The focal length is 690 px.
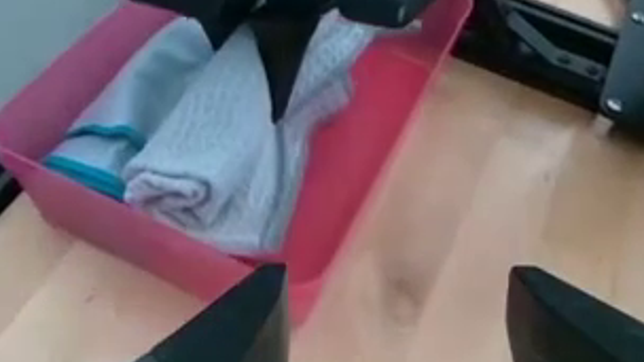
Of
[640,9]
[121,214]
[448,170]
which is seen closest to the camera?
[121,214]

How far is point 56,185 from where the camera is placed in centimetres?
33.6

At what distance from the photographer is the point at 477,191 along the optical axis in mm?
429

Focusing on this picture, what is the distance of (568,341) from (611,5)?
0.547 meters

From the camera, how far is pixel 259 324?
0.083m

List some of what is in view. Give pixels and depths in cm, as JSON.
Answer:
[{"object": "basket", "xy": [344, 164], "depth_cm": 42.8}]

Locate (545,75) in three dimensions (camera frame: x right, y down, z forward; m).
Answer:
(0.155, -0.073, 0.481)

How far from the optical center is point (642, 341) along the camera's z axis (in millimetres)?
78

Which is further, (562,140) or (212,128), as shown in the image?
(562,140)

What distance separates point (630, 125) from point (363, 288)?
0.709ft

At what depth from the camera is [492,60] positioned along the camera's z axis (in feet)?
1.617

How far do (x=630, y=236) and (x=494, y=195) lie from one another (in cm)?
8.5

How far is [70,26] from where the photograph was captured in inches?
64.66

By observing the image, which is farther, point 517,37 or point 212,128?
point 517,37

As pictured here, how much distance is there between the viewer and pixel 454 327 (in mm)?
369

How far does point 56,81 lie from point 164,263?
0.113 metres

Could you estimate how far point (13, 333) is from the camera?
341mm

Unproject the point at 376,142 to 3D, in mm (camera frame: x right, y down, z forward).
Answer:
(34, -24, 441)
